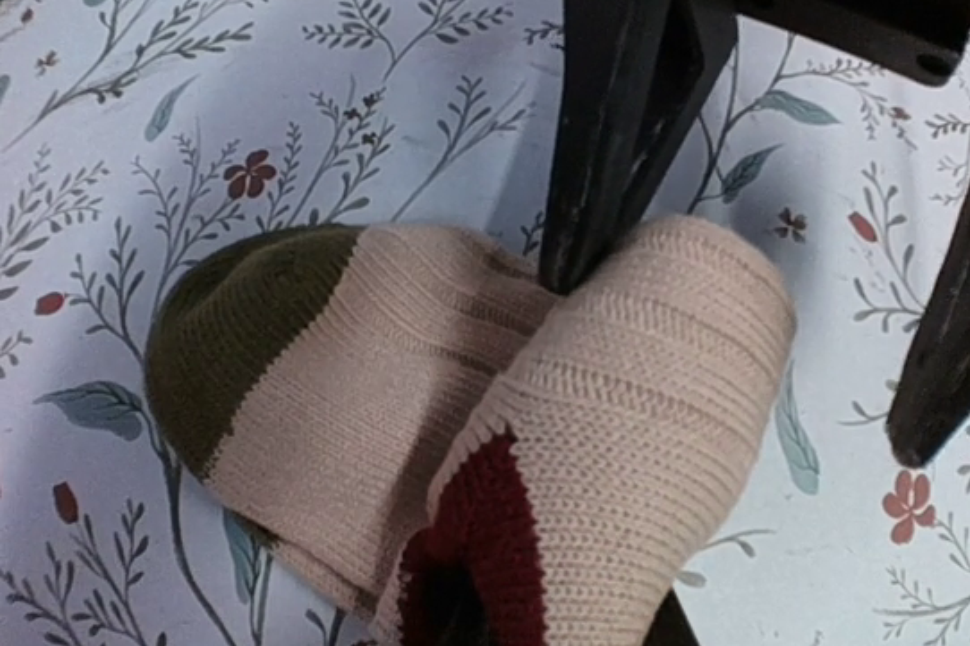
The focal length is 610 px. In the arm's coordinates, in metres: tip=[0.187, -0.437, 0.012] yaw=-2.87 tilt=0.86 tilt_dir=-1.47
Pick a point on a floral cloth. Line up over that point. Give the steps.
Floral cloth: at (247, 49)
Spot straight below the gripper: (569, 595)
Error right in the image ≈ -0.091 m
Error up in the image ≈ 0.135 m
Image right, in the arm's axes = (cos(yaw), sin(yaw)) = (cos(-2.87), sin(-2.87)) = (-0.963, -0.268)
Image up, in the arm's axes = (-sin(yaw), cos(yaw)) = (0.268, -0.963)
Move = error right · image right + error up · image up = -0.091 · (-0.963, -0.268) + 0.135 · (0.268, -0.963) = (0.124, -0.106) m
Goal = tip + move = (0.187, -0.437) + (0.124, -0.106) = (0.311, -0.543) m
Length of the move = √(0.124² + (-0.106)²) = 0.163 m
Already lined up (within 0.02 m)? 0.163 ≥ 0.02, so no
